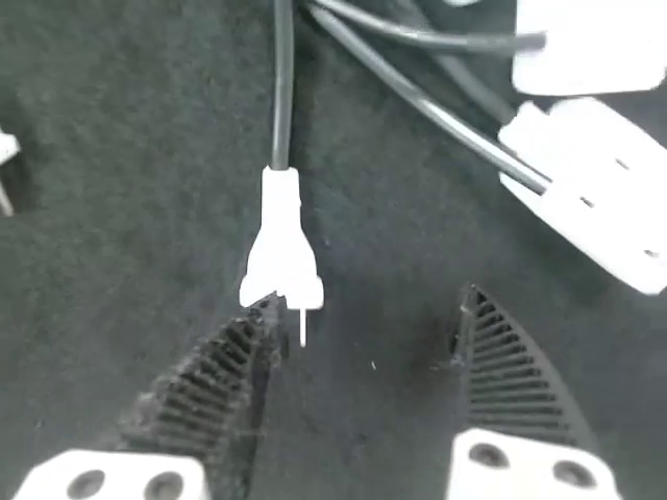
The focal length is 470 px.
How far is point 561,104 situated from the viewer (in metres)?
0.123

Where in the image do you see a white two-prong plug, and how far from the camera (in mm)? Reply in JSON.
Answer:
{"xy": [279, 261], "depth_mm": 131}

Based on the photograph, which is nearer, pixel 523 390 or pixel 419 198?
pixel 523 390

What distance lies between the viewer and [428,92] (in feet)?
0.429

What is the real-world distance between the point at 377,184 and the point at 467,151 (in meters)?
0.027

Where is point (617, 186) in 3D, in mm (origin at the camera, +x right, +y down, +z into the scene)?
(70, -14, 115)

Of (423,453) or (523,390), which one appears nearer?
(523,390)

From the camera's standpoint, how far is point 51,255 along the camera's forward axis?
0.144 metres

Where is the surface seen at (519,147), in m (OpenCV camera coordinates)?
(0.052, -0.026, 0.128)

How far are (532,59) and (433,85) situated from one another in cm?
2.5

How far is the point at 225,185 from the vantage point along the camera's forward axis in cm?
13.8

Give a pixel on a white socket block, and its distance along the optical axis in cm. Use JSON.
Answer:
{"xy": [594, 188], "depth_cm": 11.8}

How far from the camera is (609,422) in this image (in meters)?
0.171

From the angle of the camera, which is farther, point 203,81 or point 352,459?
point 352,459

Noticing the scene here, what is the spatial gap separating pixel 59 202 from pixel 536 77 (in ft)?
0.445

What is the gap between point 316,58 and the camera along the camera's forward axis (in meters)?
0.127

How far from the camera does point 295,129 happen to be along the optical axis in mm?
134

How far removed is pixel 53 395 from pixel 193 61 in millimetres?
120

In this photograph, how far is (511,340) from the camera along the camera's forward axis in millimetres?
105
